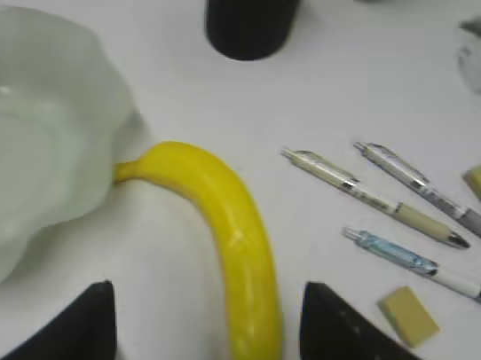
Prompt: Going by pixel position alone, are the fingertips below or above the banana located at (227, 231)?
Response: below

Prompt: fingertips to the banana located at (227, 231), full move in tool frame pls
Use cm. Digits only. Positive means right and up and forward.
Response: 1.6, -4.6, 14.8

